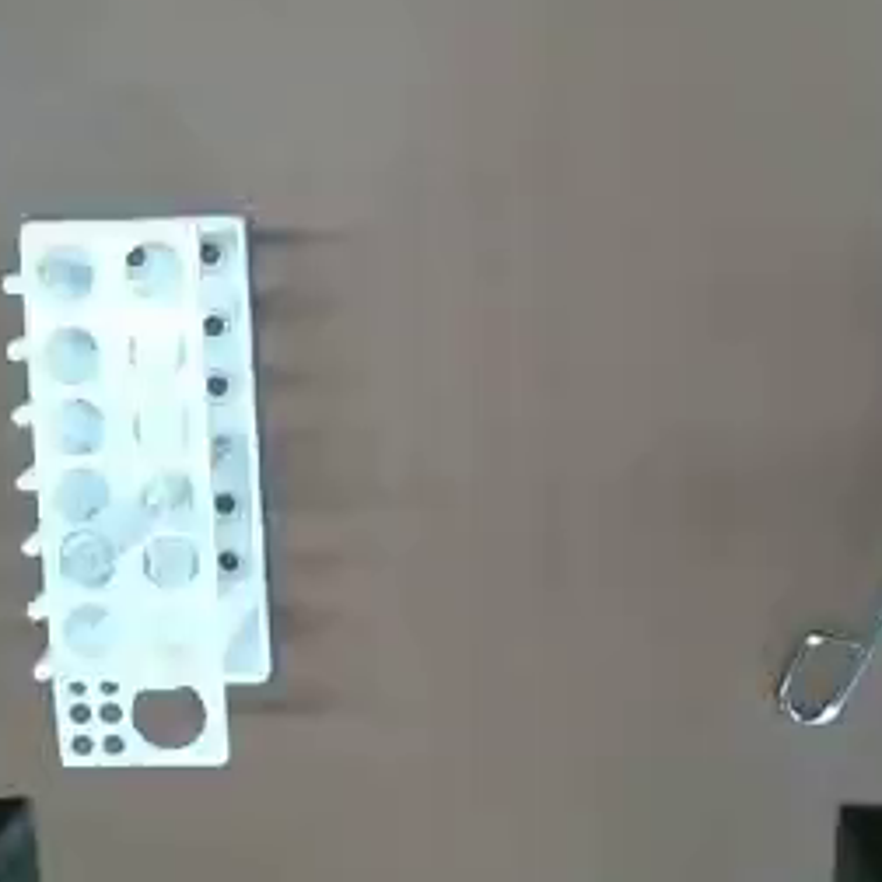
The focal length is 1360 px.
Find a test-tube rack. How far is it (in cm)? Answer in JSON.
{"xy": [134, 495], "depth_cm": 54.4}
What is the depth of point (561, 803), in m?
0.661
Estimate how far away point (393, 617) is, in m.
0.647
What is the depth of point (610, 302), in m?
0.622
